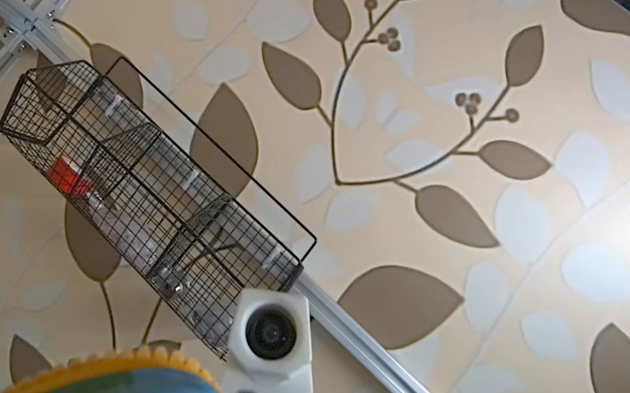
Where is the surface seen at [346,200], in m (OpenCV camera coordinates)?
(0.035, 0.002, 0.696)

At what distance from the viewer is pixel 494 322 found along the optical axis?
70.0 cm

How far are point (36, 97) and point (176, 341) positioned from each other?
1.186 ft

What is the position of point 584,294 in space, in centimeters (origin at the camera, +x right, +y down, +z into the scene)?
(31.5, 10.4, 70.8)

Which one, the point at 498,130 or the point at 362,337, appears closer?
the point at 362,337

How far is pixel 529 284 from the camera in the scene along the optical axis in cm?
70.4

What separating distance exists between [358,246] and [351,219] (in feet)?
0.110

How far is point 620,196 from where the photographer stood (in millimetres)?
715

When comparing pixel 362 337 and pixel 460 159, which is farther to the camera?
pixel 460 159

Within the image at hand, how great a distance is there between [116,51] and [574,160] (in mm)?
618

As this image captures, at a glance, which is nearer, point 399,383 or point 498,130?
point 399,383

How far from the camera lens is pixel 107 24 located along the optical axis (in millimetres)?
687

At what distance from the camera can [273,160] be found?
2.269 ft

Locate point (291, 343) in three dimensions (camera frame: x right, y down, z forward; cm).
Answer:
(-1.4, 6.4, 26.0)

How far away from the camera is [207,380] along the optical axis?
0.106 m

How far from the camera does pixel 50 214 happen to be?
679 millimetres

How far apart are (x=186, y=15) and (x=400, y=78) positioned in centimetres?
30.6

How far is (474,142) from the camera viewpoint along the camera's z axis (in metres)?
0.709

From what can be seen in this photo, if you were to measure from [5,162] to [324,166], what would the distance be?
452mm

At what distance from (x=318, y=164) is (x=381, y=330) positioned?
0.679ft

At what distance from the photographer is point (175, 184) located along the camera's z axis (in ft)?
2.154
